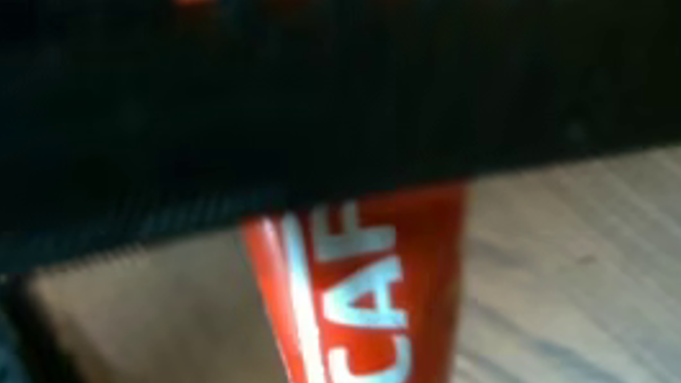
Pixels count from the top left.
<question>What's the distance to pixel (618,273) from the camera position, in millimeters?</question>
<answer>239 millimeters</answer>
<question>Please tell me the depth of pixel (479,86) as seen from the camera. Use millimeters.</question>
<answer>50 millimeters</answer>
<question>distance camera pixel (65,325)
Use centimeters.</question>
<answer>43.9 centimeters</answer>
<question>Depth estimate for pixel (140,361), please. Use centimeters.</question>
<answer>39.5 centimeters</answer>
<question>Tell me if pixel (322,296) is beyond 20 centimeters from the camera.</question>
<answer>no</answer>
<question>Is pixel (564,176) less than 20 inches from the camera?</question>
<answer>yes</answer>
